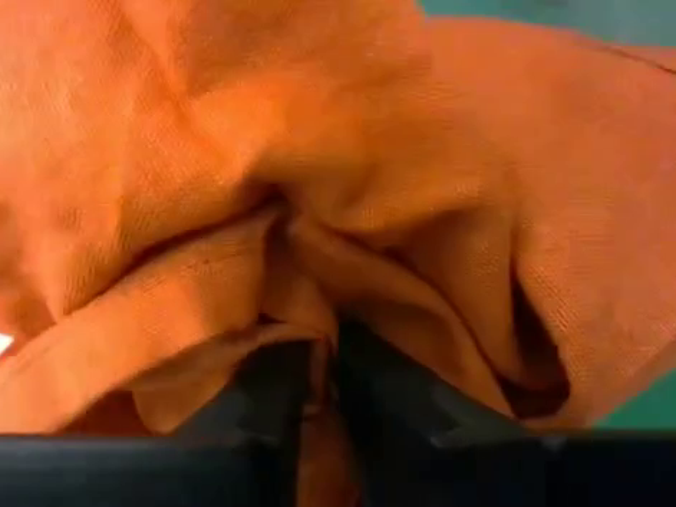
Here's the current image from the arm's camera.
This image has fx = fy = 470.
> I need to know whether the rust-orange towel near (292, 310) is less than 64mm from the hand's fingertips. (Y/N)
Y
